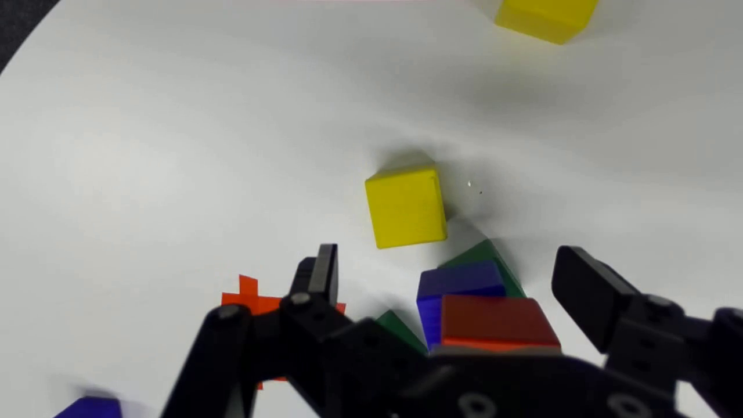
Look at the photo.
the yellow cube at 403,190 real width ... 5 cm
